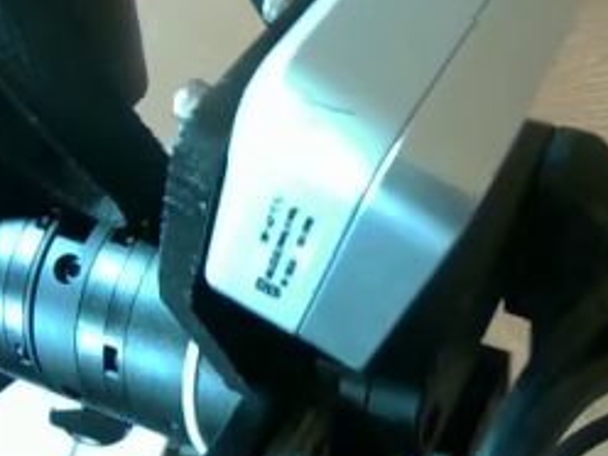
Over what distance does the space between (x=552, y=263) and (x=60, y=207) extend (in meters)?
0.10

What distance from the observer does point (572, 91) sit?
0.66 meters

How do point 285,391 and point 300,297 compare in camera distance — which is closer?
point 300,297

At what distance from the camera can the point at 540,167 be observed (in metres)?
0.15

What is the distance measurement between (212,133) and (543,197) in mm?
76

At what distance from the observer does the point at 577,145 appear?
14.8 centimetres

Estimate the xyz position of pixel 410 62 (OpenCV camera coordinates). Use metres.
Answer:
(0.011, -0.017, 0.081)

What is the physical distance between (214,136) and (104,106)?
0.220 ft

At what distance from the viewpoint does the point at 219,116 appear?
0.09 m

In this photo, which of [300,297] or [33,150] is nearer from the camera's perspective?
[300,297]

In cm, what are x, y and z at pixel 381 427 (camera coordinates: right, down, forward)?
(1.2, 3.2, 12.5)

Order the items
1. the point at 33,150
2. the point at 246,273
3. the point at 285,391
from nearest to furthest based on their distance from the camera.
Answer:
1. the point at 246,273
2. the point at 285,391
3. the point at 33,150

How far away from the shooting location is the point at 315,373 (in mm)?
131

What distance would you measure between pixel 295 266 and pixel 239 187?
1.1 cm

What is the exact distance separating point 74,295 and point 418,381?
0.07 metres

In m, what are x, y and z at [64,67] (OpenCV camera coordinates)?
(-0.039, -0.027, 0.148)

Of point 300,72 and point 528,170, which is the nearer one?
point 300,72

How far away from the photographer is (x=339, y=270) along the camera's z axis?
9.2 cm

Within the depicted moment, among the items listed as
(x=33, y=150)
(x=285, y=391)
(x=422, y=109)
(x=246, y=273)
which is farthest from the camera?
(x=33, y=150)

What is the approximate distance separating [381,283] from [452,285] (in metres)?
0.04

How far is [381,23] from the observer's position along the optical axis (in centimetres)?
8.3

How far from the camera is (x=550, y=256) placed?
15.5cm

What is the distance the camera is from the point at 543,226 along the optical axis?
151mm
